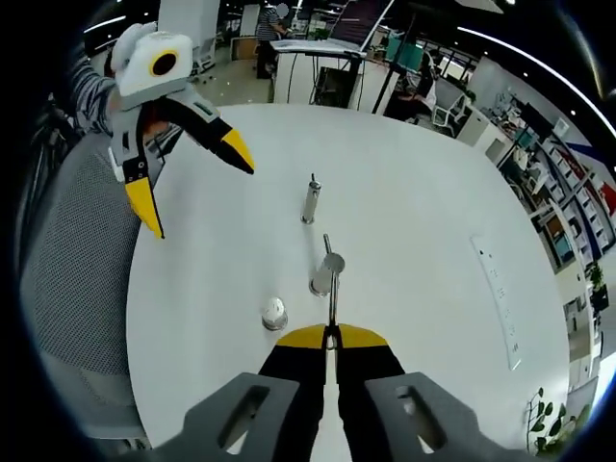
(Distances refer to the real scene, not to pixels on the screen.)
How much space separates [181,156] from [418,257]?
1.445 ft

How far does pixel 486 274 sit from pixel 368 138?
1.289 ft

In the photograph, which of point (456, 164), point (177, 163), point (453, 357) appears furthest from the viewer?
point (456, 164)

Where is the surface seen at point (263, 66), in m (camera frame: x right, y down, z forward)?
(-0.925, -2.732, 2.372)

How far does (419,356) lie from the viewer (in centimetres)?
19.8

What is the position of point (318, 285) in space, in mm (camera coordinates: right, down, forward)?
(-2, 51, 205)

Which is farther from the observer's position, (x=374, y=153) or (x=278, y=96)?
(x=278, y=96)

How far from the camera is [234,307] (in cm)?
19.4

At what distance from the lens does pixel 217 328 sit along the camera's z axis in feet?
0.580

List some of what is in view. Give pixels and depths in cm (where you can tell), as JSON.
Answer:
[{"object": "cotter pin", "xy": [331, 289]}, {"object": "bare pin", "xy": [274, 312], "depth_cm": 18.3}, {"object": "mesh chair", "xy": [68, 289]}]

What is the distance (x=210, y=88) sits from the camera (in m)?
2.130

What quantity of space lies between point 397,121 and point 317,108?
269 millimetres

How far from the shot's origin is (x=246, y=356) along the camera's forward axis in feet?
0.555

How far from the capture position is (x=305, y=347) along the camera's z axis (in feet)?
0.270

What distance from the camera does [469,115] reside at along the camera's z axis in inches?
90.23

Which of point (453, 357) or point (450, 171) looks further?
point (450, 171)

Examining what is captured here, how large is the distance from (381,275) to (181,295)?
0.243 meters

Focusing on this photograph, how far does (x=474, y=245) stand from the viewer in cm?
32.2
